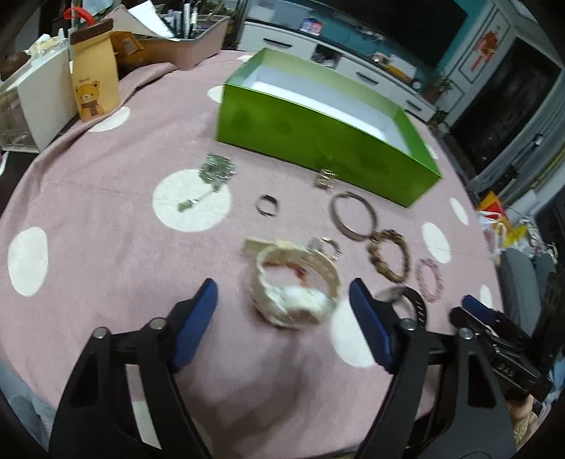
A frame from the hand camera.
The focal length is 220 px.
> Of the two, the surface at (230, 99) and the surface at (446, 258), which is closest to the camera?
A) the surface at (446, 258) B) the surface at (230, 99)
B
> Depth reading at the surface at (345, 183)?
A) 13.6 cm B) 7.2 cm C) 25.6 cm D) 48.2 cm
C
> nearer the camera? the surface at (438, 351) or the surface at (118, 318)
A) the surface at (438, 351) B) the surface at (118, 318)
A
> Which object lies further away from the lens, the surface at (214, 119) or the surface at (135, 225)?
A) the surface at (135, 225) B) the surface at (214, 119)
B
